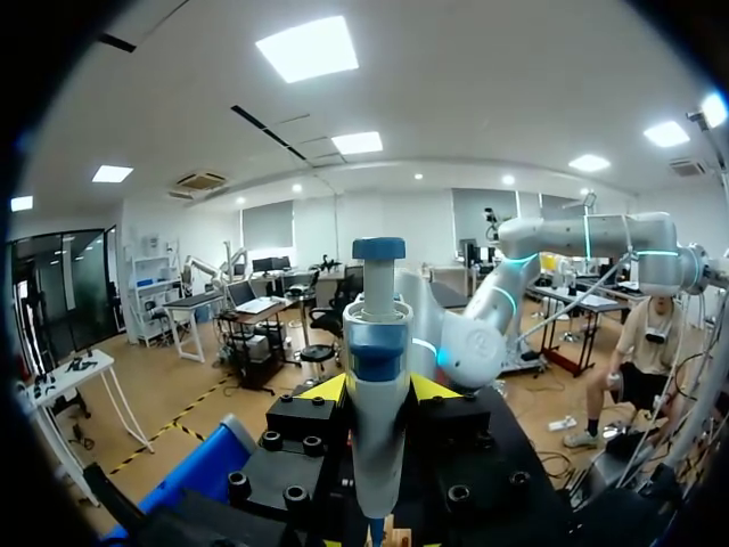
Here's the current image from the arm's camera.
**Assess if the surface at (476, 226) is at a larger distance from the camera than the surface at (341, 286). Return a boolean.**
true

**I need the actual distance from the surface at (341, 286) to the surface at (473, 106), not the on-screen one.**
around 2.38 m

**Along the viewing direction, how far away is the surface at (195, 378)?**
around 1.95 m

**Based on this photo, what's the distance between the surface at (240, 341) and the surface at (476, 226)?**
around 5.05 m

